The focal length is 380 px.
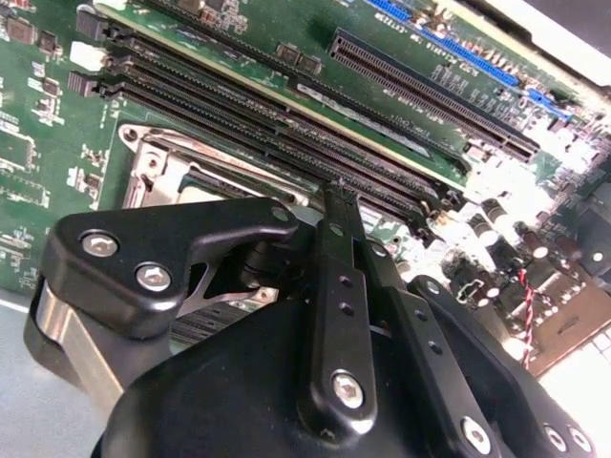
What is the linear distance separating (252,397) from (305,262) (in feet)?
0.168

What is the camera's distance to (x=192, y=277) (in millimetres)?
97

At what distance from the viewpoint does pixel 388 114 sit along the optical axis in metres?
0.148

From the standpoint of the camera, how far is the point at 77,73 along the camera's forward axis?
0.412 ft

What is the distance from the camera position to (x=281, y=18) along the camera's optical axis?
0.430 ft

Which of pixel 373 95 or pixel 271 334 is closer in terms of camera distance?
pixel 271 334

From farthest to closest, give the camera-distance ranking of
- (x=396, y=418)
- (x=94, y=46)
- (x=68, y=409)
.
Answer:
(x=68, y=409)
(x=94, y=46)
(x=396, y=418)

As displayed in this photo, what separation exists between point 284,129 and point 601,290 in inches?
6.09

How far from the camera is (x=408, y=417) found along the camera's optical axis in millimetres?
71

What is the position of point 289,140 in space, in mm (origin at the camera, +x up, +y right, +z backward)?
(34, -6, -150)

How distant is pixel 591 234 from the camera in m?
0.171

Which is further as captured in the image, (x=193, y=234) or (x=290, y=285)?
(x=290, y=285)

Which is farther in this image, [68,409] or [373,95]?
[68,409]

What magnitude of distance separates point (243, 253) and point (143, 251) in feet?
0.116

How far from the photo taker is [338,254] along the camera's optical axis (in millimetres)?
109

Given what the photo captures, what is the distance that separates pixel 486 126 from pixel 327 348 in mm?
112

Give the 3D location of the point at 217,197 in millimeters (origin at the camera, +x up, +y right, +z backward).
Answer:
(13, -37, -161)

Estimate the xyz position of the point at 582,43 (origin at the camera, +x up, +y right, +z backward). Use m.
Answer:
(0.035, 0.053, -0.071)

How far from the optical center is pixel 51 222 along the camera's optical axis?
181mm

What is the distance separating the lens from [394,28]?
132mm

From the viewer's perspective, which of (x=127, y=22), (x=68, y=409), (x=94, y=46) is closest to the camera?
(x=127, y=22)

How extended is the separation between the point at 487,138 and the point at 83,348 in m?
0.144

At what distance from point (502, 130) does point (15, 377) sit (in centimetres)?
24.0
